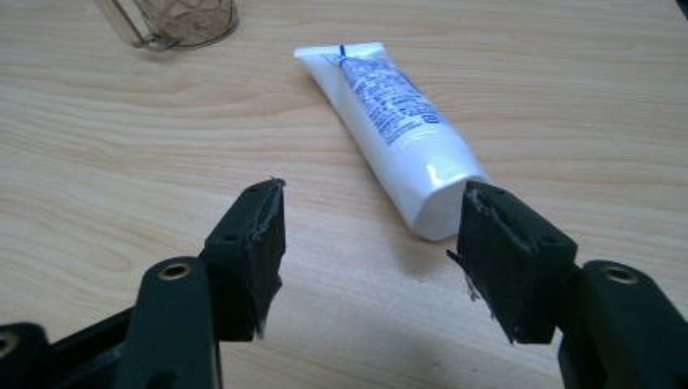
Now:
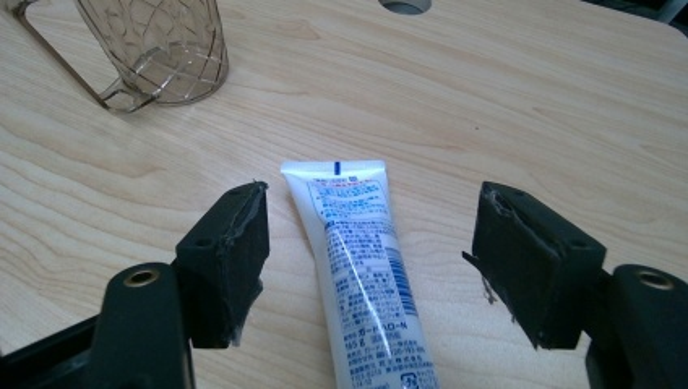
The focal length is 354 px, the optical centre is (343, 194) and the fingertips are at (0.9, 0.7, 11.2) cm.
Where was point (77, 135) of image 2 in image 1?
[121, 77]
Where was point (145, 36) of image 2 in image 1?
out of view
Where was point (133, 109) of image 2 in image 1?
[165, 50]
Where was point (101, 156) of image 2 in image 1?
[143, 86]
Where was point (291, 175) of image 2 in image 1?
[305, 56]
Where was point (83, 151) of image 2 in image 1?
[128, 85]
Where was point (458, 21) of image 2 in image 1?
out of view
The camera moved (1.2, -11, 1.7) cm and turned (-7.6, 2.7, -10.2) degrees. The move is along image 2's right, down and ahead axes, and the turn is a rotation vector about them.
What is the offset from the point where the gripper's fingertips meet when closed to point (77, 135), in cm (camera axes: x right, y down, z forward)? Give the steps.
In image 1: (121, 77)
Lens distortion: small
With the camera's turn undone = (121, 77) rotated by (7.6, -2.7, 10.2) degrees = (113, -26)
Disparity in y = -26 - 135 = -161 px
Pixels from centre = -26 - 194 = -220 px
Depth = (focal length * move down - pixels from centre * move ahead) / disparity = (354 * (-11) - (-220) * 1.7) / (-161) = (-3894 - (-374)) / (-161) = -3520 / (-161) = 21.9 cm
Right of the camera ≈ -16.7 cm
Down from the camera ≈ -3.7 cm
Offset = (right, down, depth) - fingertips = (-16.7, -3.7, 21.9) - (0.9, 0.7, 11.2) = (-17.6, -4.4, 10.7) cm
If I closed now, would that point be between the fingertips? no
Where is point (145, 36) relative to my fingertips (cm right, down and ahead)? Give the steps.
In image 1: out of view, so can't triangulate
Estimated depth ≈ 18.7 cm
Right of the camera ≈ -10.6 cm
Down from the camera ≈ -8.4 cm
Offset = (right, down, depth) - fingertips = (-10.6, -8.4, 18.7) - (0.9, 0.7, 11.2) = (-11.5, -9.1, 7.5) cm
If I closed now, would that point be between the fingertips? no
